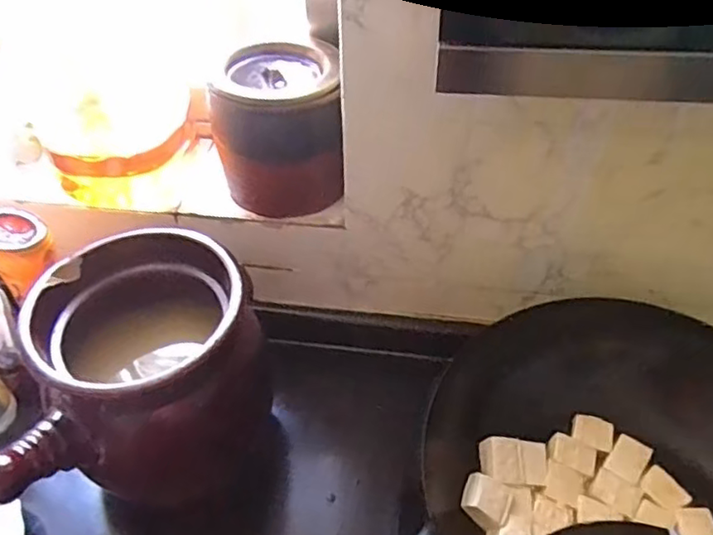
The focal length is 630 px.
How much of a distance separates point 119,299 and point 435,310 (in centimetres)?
35.1

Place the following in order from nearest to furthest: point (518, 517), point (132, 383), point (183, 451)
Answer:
point (132, 383) → point (518, 517) → point (183, 451)

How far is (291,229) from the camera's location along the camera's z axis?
0.68 meters

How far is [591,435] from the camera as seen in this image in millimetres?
585

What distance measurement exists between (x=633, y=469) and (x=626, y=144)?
0.935 feet

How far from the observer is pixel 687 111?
52.3 cm

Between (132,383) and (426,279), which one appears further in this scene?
(426,279)

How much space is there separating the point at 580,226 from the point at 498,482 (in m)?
0.25

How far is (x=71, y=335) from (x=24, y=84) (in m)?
0.29

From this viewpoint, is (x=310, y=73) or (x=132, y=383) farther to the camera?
(x=310, y=73)

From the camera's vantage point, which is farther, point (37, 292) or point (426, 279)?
point (426, 279)

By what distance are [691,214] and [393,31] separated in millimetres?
324

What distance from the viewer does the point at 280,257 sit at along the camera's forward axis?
0.70m

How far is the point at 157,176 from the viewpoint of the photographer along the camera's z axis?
2.287 ft

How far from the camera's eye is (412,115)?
0.55 m

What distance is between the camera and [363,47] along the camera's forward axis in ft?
1.69

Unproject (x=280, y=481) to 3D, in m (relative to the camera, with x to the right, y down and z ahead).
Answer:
(-0.084, 0.234, 0.683)

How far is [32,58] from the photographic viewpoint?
665 millimetres

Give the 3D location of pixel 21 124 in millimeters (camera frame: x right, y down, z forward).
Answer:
(-381, -163, 695)

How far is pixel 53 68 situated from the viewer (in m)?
0.69

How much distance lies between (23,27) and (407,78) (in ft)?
1.38

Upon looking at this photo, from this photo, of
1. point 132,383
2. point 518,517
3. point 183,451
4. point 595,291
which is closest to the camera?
point 132,383

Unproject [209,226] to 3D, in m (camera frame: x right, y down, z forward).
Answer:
(-0.162, -0.045, 0.684)
